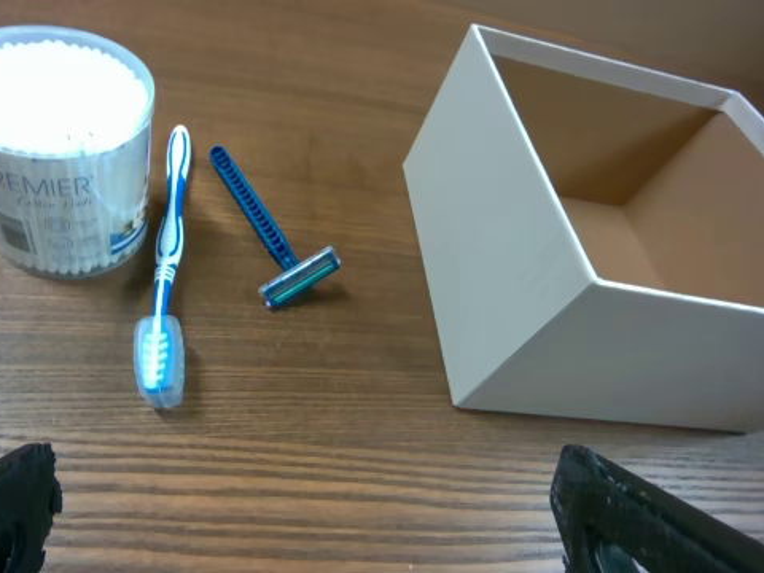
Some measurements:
If a sheet slid horizontally across the camera's lens and covered the blue razor at pixel x=304, y=271 before the white-and-blue toothbrush at pixel x=156, y=331, which side did it come in from, right or left?
right
If the wrist camera were rolled a full turn about its viewing axis before the shot, which side of the blue razor at pixel x=304, y=271 would the white-and-blue toothbrush at pixel x=156, y=331 appear on, right or left?
left
